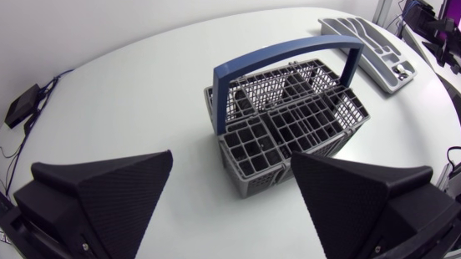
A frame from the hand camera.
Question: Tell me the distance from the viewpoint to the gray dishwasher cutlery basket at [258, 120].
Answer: In camera coordinates, the gray dishwasher cutlery basket at [258, 120] has a depth of 9.4 inches.

